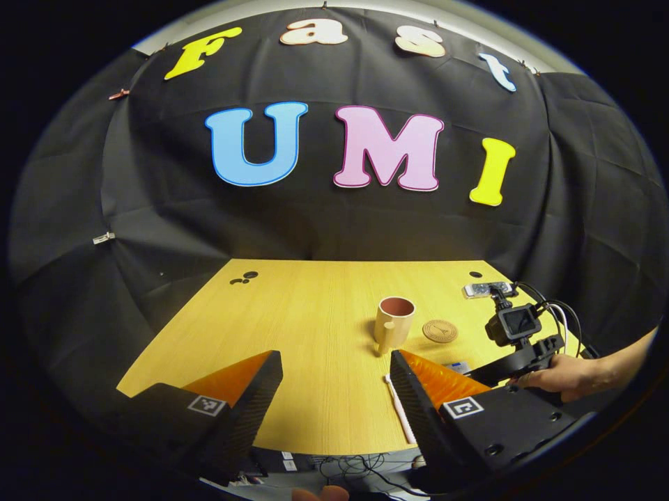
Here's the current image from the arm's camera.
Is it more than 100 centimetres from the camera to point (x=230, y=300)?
no
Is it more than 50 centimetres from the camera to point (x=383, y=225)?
yes
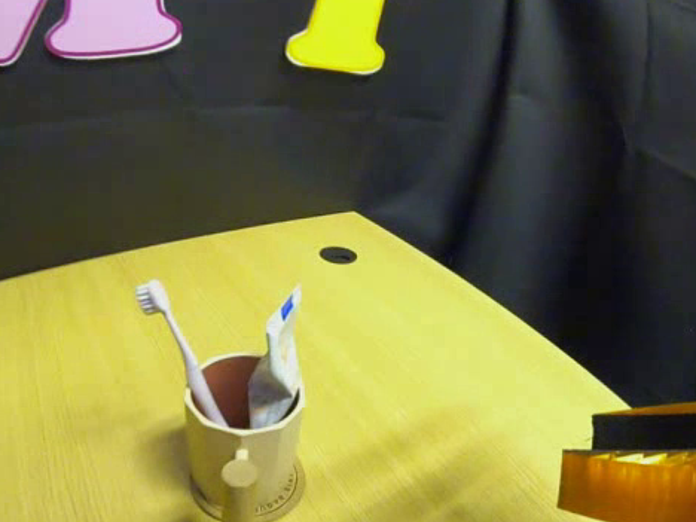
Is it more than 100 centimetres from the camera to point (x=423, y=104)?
no
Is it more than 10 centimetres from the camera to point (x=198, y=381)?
yes
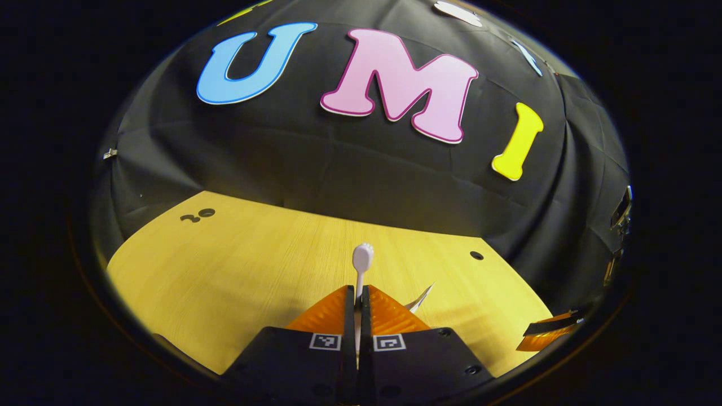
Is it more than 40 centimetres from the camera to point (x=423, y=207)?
yes
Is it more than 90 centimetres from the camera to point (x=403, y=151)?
no
